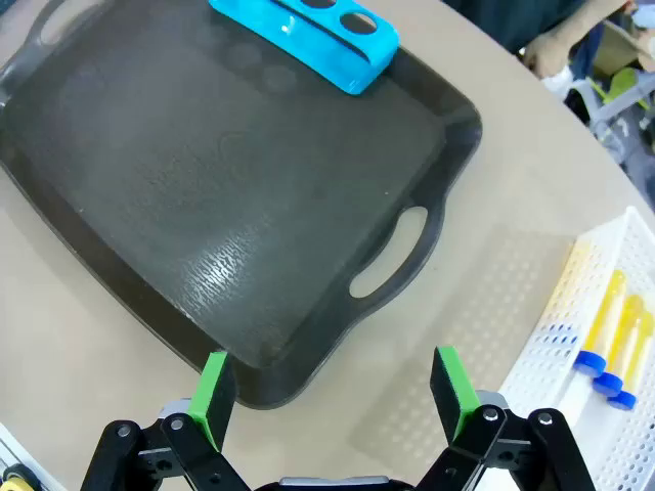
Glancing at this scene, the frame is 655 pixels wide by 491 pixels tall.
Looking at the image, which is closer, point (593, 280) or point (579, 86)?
point (593, 280)

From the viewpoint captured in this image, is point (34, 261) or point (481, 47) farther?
point (481, 47)

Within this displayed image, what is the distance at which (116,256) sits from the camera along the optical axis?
23.7 cm

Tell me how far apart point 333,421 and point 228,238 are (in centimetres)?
15.2

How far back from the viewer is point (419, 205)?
27.1 centimetres

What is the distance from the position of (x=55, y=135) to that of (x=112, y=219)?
10.2 cm

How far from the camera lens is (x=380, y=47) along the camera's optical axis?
0.778 feet

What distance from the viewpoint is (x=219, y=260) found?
9.92 inches

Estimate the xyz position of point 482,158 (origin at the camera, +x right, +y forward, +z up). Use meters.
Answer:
(0.137, 0.303, 0.084)

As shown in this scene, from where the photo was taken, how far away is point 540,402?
21.2 cm

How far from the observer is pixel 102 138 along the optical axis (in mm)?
249

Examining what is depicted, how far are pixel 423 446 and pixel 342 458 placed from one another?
0.07 metres

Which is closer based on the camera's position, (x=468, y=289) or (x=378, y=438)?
(x=378, y=438)

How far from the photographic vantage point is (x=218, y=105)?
0.875 ft

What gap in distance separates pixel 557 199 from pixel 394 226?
18.0 cm

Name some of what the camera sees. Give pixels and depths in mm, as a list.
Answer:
- white lattice bin (568,339): 228 mm

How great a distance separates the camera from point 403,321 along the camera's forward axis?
0.890ft

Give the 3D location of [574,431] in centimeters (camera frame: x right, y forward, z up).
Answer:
(24.2, 27.8, -17.5)
